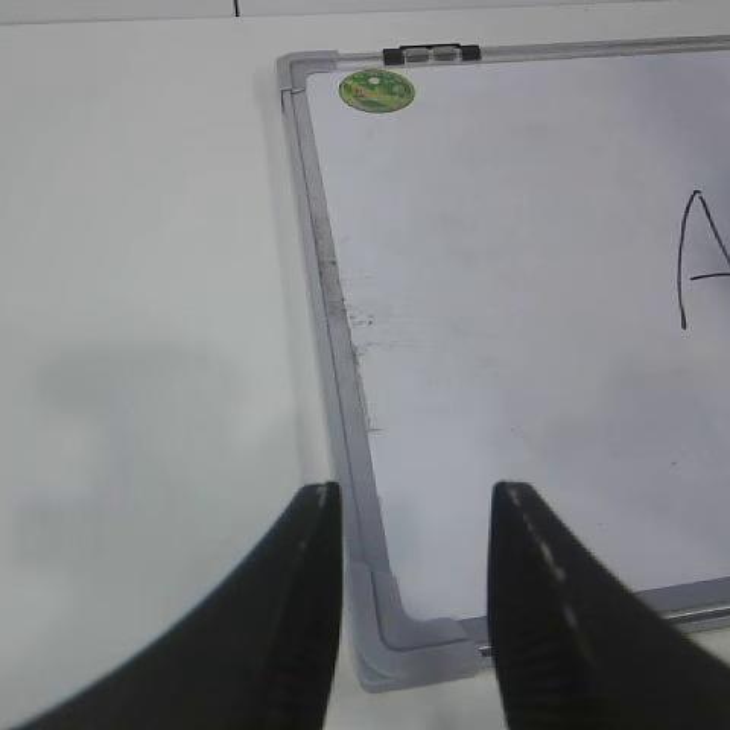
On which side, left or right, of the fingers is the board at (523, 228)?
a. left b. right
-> b
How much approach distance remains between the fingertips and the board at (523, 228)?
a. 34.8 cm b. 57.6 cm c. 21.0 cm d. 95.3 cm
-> a
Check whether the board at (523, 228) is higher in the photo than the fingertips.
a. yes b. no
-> a
